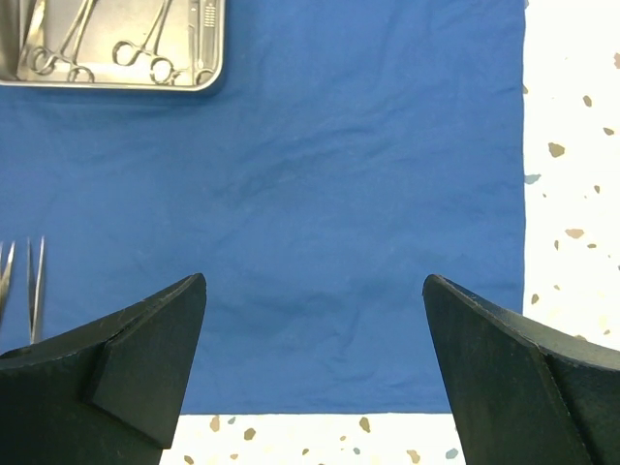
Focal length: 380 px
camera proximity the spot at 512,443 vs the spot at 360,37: spot at 512,443
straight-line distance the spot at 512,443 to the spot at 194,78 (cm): 42
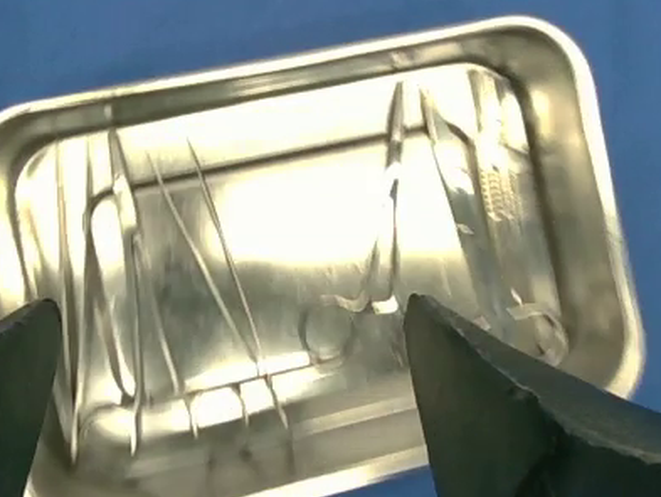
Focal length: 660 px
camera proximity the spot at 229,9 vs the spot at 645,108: spot at 229,9
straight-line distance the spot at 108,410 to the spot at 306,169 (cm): 13
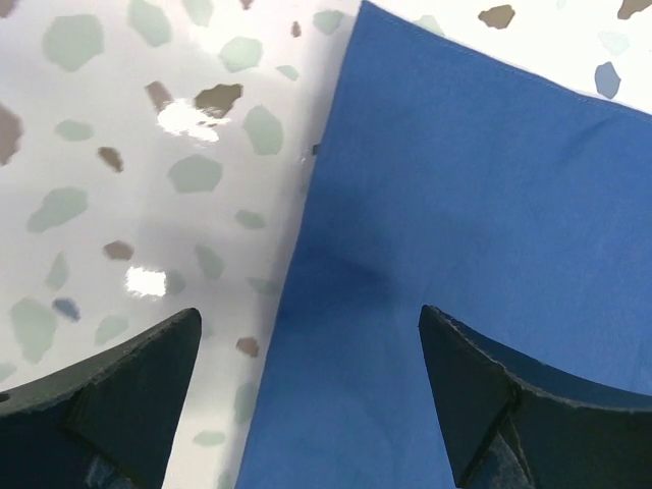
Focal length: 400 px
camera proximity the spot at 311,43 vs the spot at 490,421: spot at 490,421
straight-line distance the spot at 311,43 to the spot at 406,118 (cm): 5
